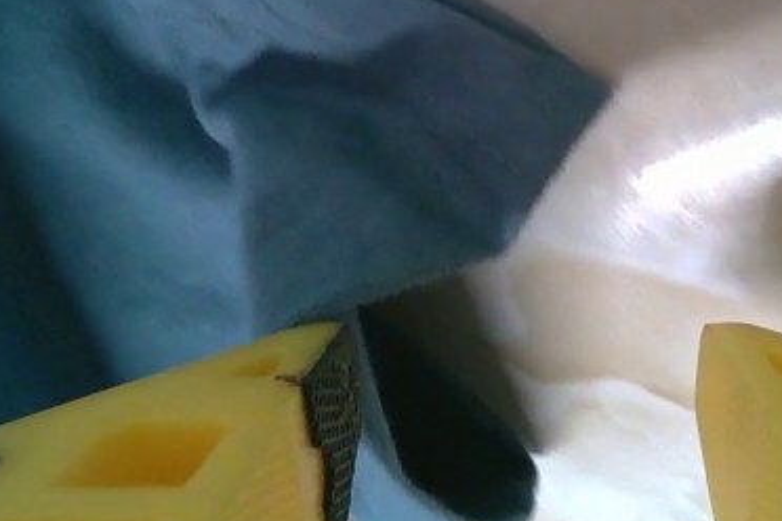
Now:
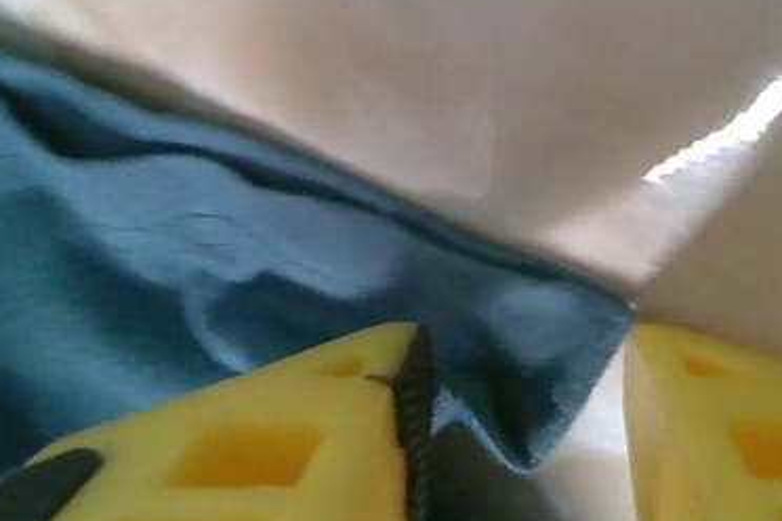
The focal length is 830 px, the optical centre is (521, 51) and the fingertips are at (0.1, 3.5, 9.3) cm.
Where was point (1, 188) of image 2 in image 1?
out of view
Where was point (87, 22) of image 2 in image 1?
out of view
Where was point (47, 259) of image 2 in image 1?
[60, 23]
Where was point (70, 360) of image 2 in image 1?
[70, 127]
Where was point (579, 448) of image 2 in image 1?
[538, 249]
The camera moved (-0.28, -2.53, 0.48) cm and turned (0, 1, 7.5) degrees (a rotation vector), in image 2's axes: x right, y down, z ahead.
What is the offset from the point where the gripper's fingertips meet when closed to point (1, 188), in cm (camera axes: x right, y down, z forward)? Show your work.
Match in image 1: out of view, so can't triangulate
Depth ≈ 11.6 cm
Right of the camera = (x − centre x) × depth ÷ focal length = (1 − 521) × 11.6 ÷ 830 = -7.3 cm
Down from the camera = (y − centre y) × depth ÷ focal length = (188 − 51) × 11.6 ÷ 830 = 1.9 cm
Offset = (right, down, depth) − fingertips = (-7.3, 1.9, 11.6) − (0.1, 3.5, 9.3) = (-7.4, -1.6, 2.3) cm
Between the fingers? no
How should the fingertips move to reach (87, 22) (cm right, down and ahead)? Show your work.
Match in image 1: out of view, so can't triangulate
Depth ≈ 10.4 cm
Right of the camera = (x − centre x) × depth ÷ focal length = (87 − 521) × 10.4 ÷ 830 = -5.4 cm
Down from the camera = (y − centre y) × depth ÷ focal length = (22 − 51) × 10.4 ÷ 830 = -0.4 cm
Offset = (right, down, depth) − fingertips = (-5.4, -0.4, 10.4) − (0.1, 3.5, 9.3) = (-5.5, -3.9, 1.1) cm
Between the fingers? no
